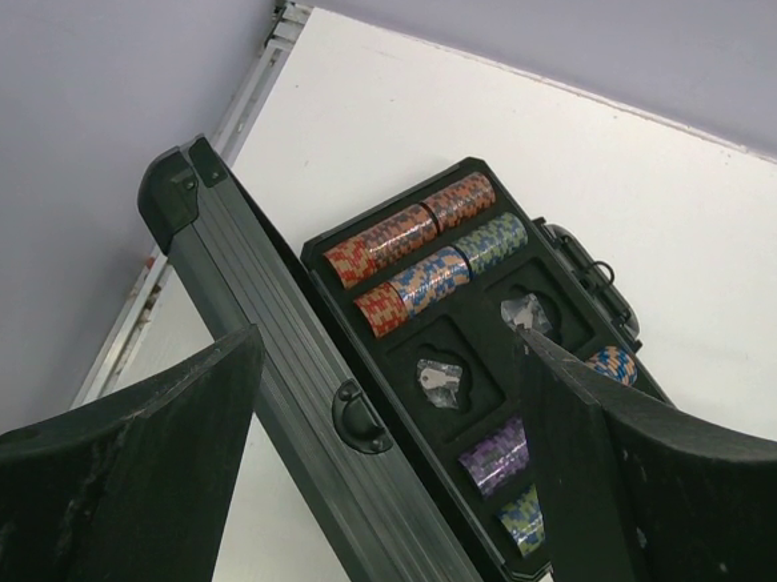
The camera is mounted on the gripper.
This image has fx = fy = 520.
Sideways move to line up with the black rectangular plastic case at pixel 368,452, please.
left 1.1 centimeters
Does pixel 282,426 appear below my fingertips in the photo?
yes
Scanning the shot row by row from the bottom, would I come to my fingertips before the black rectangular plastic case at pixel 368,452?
no
